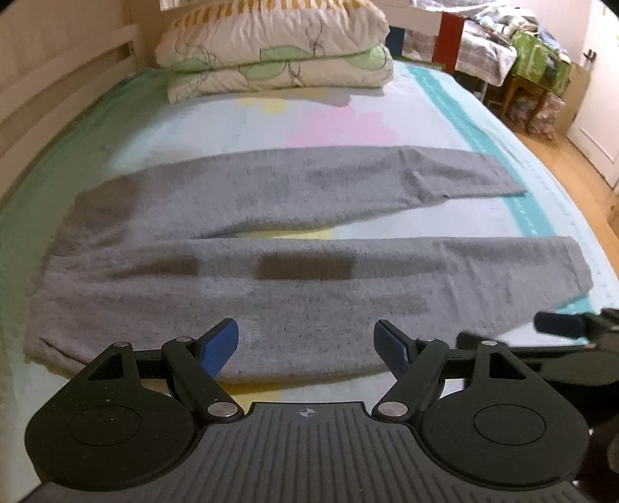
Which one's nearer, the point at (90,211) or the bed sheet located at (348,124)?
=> point at (90,211)
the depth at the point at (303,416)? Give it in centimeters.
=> 6
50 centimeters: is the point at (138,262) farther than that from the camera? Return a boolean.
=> false
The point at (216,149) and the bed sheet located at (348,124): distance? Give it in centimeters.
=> 29
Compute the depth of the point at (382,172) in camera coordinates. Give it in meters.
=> 0.47
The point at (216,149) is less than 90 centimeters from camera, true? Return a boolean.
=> true
